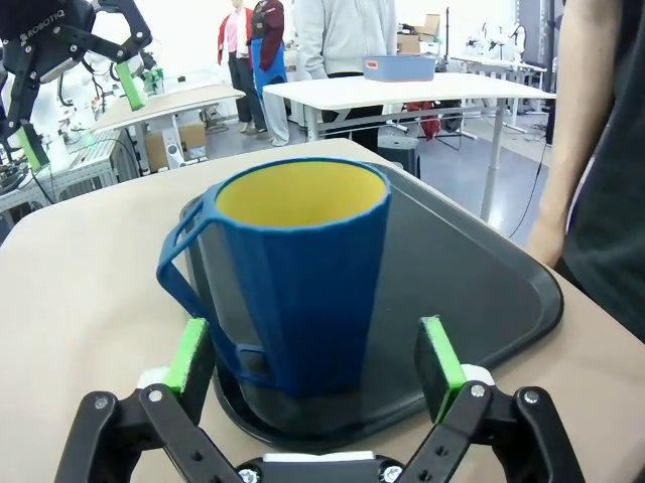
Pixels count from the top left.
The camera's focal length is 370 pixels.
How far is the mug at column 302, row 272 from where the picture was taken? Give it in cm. 14.0cm
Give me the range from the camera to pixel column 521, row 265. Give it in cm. 28.6cm
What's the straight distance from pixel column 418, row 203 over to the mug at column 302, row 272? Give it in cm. 29.0cm
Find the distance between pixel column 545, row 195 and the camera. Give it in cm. 40.9cm
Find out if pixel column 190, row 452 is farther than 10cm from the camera No
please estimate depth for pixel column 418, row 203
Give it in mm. 399mm
